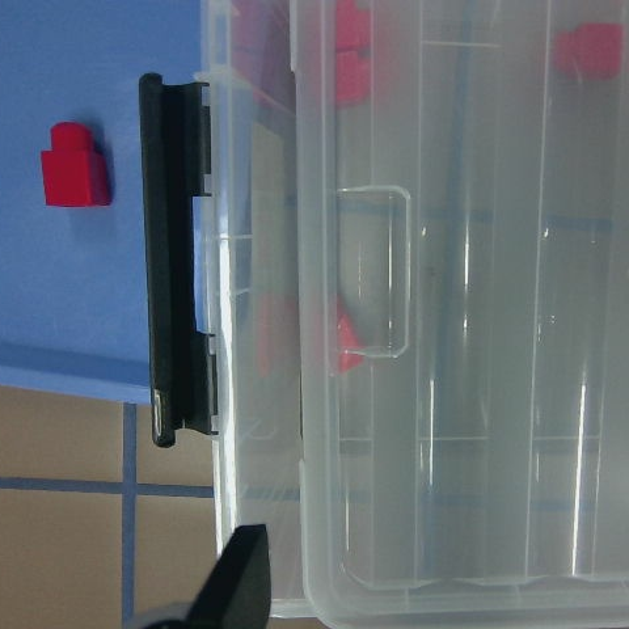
> Along its longest axis, how long is the small bright red plastic block seen at (75,173)?
0.058 metres
